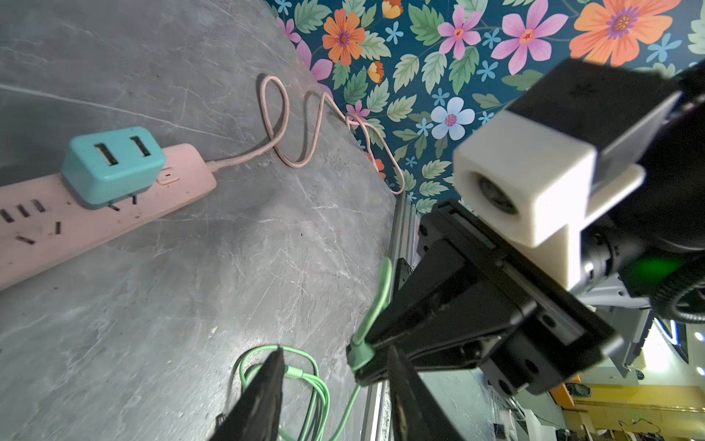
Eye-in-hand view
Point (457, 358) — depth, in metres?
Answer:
The depth is 0.129 m.
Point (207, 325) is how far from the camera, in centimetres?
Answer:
Approximately 21.7 cm.
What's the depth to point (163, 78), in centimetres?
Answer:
About 25.3 cm from the camera.
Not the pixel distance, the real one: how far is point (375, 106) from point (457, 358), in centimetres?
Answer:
~53.2 cm
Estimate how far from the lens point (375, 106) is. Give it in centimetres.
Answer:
I'd estimate 55.9 cm.
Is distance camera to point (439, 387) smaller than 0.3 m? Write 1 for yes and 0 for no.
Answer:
0
